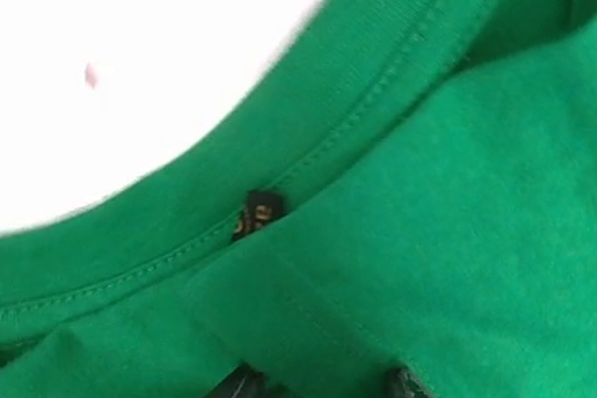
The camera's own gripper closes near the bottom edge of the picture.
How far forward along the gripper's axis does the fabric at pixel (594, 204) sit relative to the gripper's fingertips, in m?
0.024m
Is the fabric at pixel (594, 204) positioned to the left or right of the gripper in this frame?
right
